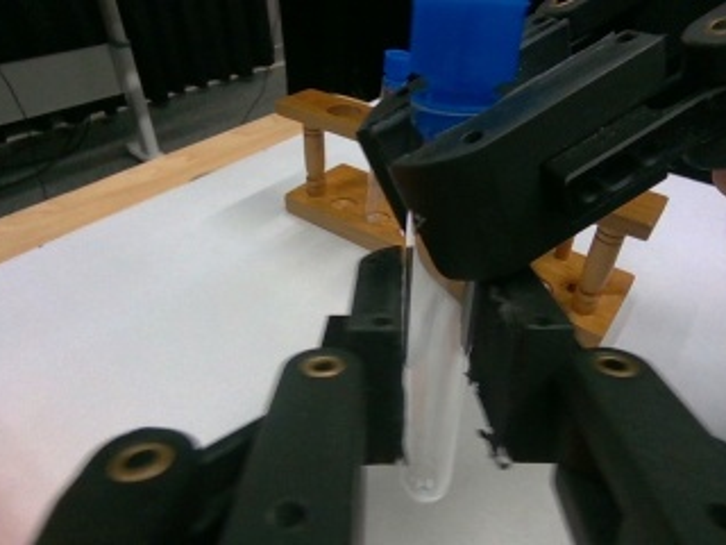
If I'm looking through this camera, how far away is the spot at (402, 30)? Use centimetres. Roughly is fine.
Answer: 113 centimetres
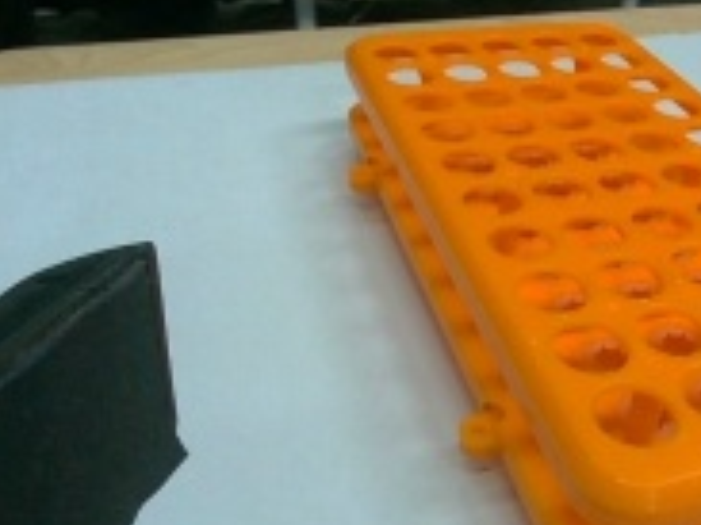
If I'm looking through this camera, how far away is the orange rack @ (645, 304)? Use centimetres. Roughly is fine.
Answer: 21 centimetres
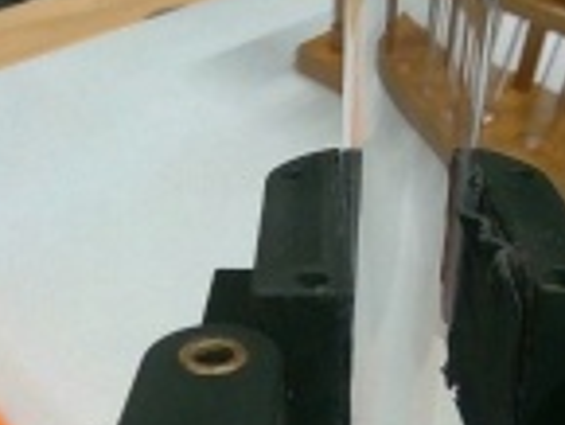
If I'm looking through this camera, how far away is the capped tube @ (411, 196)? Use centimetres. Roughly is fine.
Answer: 8 centimetres
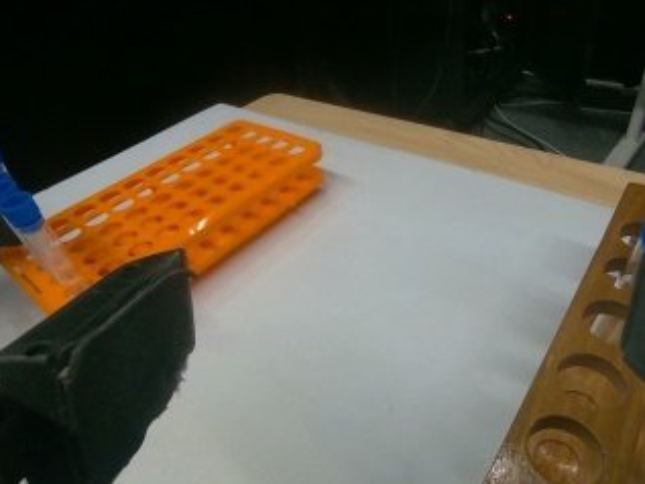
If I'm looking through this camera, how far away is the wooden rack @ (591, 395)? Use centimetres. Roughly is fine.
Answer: 15 centimetres
